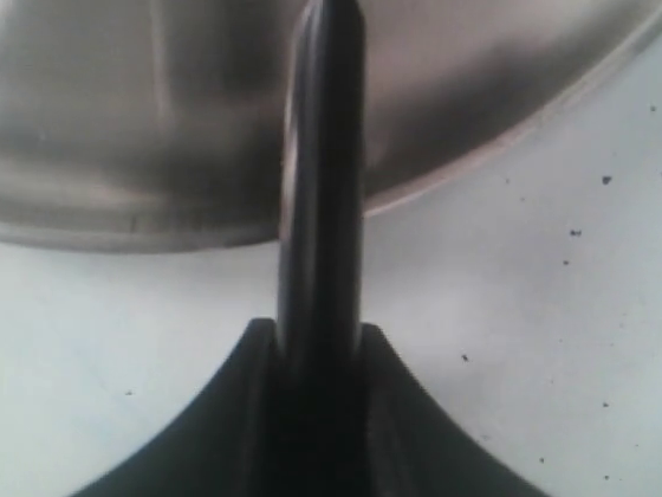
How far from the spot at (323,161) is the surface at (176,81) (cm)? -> About 3.7 cm.
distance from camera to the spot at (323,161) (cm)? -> It's about 10.0 cm away.
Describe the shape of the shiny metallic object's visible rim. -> Smoothly curved
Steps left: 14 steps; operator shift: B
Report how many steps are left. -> There are 14 steps left.
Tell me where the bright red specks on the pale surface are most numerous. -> The specks are dark rather than bright red, and most are on the right side.
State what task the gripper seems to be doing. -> Handling a long dark object near metalware
